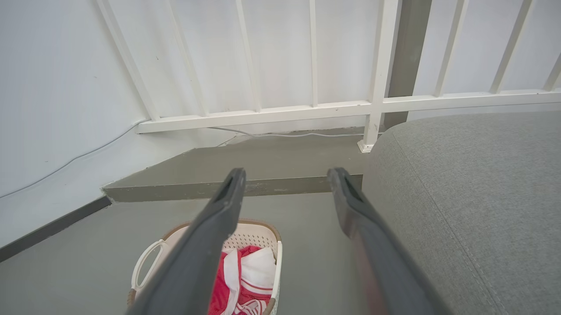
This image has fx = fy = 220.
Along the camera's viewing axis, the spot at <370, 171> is 0.477 meters out.
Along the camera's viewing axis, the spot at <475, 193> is 0.262 meters out.
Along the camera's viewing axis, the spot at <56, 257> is 0.650 meters out.
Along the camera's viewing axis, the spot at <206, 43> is 0.852 meters out.
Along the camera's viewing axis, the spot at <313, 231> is 0.632 meters out.
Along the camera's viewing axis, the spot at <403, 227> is 0.313 meters out.
